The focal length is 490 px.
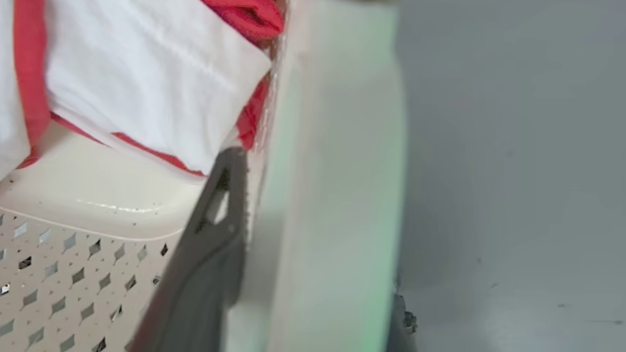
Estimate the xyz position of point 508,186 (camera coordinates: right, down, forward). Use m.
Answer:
(0.194, 0.009, 0.515)

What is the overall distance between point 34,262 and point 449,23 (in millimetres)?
386

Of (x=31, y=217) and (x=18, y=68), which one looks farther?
(x=31, y=217)

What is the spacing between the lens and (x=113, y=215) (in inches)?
9.57

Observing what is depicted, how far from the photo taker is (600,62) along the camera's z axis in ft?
1.506

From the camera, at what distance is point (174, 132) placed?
19.0 cm

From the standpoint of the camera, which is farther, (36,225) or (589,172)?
(589,172)

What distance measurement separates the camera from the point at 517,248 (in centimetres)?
54.7

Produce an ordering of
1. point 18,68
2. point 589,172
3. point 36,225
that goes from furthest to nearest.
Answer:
1. point 589,172
2. point 36,225
3. point 18,68

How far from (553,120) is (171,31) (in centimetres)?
41.4

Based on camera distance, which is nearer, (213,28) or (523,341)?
(213,28)

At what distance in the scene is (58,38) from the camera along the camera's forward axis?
0.180 metres

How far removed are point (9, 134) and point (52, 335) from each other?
90mm

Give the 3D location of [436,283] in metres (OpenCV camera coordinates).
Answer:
(0.135, 0.118, 0.572)

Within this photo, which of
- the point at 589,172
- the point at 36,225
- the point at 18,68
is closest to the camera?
the point at 18,68

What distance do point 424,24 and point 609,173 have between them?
0.235 metres

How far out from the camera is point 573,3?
17.30 inches

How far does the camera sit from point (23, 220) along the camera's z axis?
235 mm

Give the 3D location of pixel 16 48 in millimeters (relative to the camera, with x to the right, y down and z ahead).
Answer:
(-114, -49, 173)

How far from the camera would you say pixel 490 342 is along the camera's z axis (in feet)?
1.995

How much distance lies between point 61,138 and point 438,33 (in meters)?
0.347

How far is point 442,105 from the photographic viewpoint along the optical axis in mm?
481
